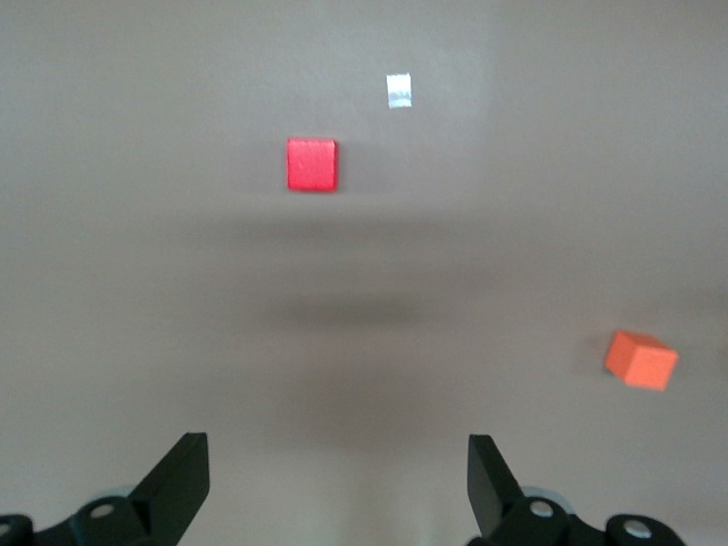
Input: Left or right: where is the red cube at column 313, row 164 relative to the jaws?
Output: left
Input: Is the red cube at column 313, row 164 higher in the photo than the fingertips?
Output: yes
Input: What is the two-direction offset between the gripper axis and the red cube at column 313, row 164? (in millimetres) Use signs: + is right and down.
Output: (-44, -150)
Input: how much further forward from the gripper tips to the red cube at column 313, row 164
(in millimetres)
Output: 285
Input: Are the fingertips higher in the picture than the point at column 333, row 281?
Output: no
